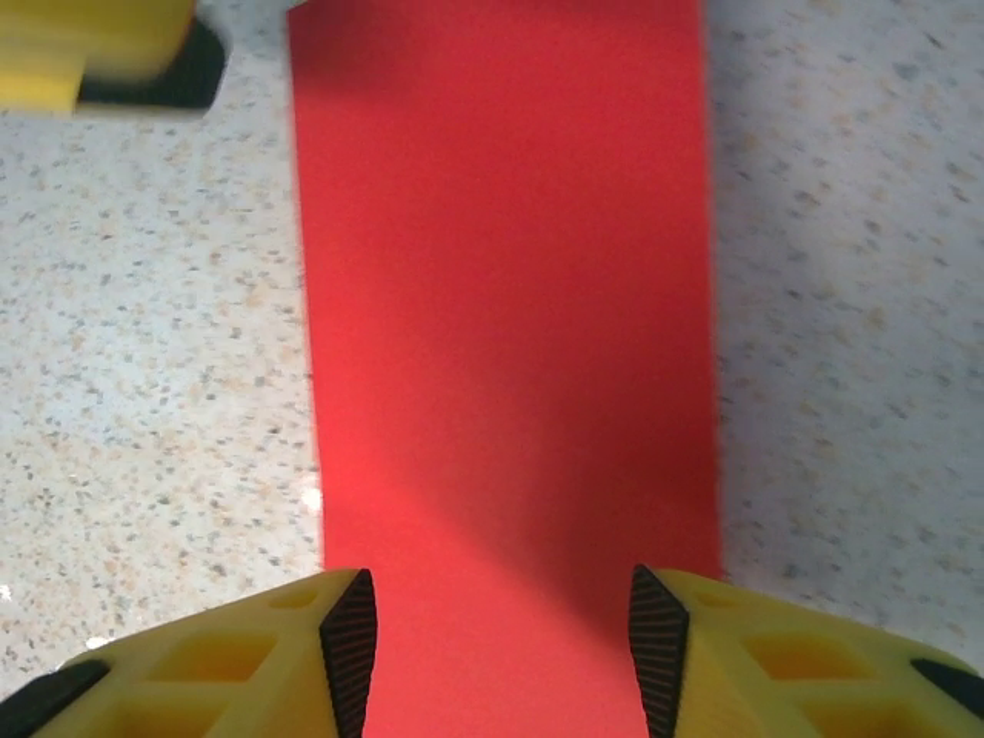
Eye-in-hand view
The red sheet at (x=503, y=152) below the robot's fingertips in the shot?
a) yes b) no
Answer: b
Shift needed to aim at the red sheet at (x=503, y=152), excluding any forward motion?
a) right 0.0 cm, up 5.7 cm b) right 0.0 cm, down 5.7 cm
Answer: a
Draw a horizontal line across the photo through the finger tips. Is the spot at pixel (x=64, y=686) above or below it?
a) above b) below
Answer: b
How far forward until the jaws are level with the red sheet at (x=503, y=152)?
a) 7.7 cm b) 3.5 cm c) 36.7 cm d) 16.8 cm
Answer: a
